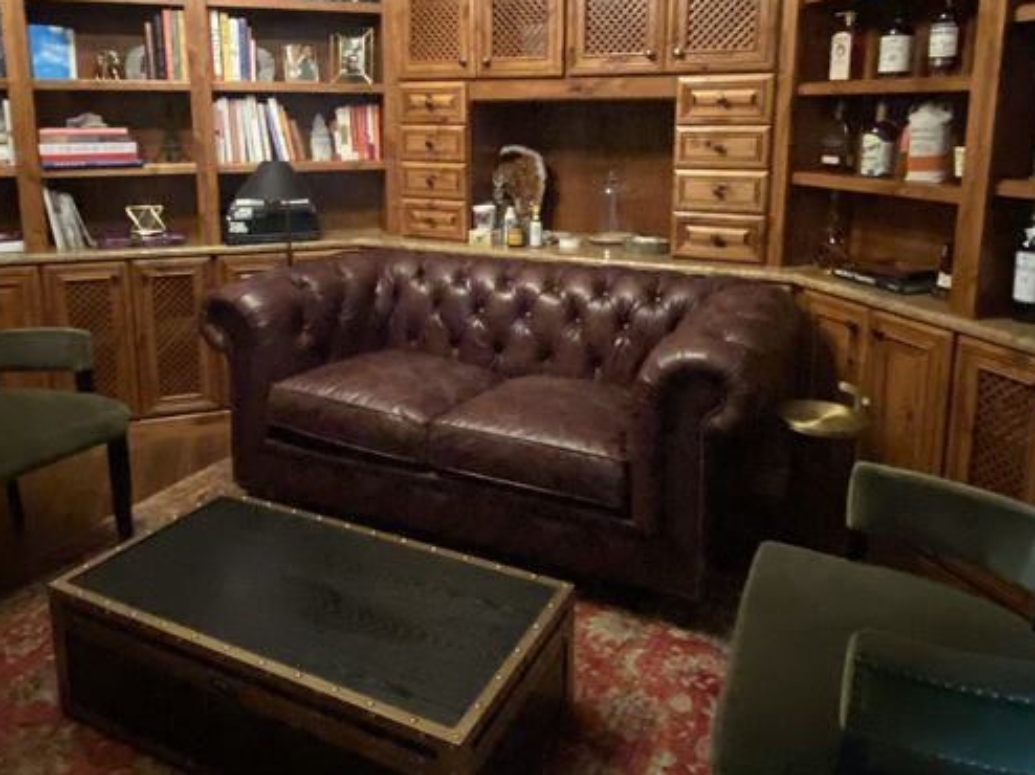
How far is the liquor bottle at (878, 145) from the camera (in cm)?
267.6
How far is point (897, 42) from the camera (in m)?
2.546
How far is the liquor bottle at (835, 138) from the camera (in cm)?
292.6
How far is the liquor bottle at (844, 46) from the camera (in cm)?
276.2
